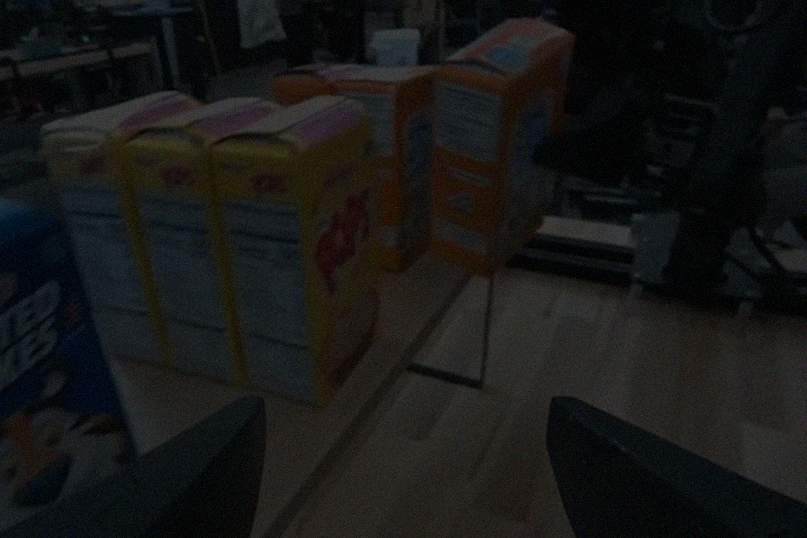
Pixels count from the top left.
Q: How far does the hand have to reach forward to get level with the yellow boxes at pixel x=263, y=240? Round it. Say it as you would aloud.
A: fourteen centimetres
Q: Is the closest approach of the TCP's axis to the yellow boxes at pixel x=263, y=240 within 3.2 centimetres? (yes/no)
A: no
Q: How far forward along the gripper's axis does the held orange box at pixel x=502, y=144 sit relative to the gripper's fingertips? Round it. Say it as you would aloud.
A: twenty centimetres
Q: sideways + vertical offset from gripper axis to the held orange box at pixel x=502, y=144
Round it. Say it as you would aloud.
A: right six centimetres and up four centimetres
